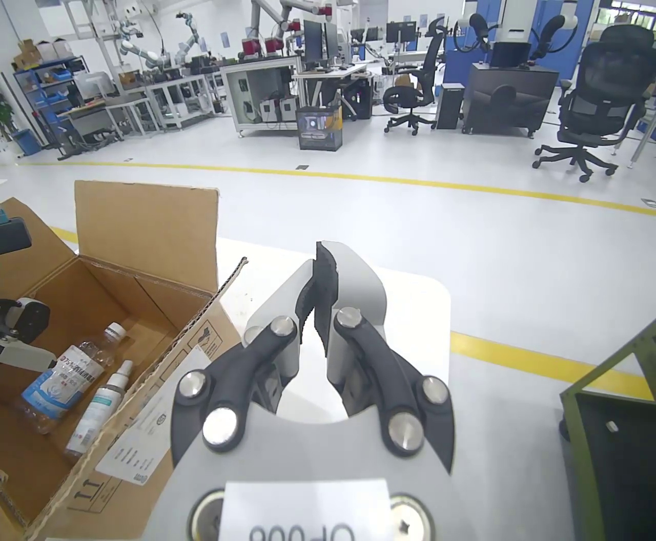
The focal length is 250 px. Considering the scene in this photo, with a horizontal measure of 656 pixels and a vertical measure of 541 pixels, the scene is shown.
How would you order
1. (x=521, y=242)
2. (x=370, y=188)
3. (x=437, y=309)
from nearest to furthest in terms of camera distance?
(x=437, y=309)
(x=521, y=242)
(x=370, y=188)

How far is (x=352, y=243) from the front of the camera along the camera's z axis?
1.571 metres

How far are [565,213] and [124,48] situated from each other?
641.7 centimetres

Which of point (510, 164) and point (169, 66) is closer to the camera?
point (510, 164)

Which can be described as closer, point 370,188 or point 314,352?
point 314,352

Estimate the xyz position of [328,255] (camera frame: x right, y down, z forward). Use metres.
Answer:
(0.003, -0.003, 0.109)

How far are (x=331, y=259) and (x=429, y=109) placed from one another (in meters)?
4.283

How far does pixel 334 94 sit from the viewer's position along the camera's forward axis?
9.576 feet

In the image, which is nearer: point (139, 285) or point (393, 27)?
point (139, 285)

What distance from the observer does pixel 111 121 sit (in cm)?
409.8

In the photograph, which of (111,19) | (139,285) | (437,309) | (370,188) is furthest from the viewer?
(111,19)

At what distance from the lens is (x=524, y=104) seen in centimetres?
250.4

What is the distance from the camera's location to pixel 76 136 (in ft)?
12.862

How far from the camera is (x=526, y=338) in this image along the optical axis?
3.294 feet

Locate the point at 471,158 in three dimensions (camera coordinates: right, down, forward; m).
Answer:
(1.523, -1.041, 2.397)

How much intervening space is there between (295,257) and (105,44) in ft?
21.330

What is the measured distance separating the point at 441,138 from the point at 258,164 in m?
2.171

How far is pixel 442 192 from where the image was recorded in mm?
1944

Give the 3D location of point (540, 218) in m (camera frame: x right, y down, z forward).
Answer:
(1.526, -0.300, 1.608)

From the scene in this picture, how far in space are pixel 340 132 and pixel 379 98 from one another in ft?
5.845

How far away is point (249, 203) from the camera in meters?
2.063

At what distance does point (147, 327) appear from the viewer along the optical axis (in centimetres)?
45.9

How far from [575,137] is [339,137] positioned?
2197 millimetres
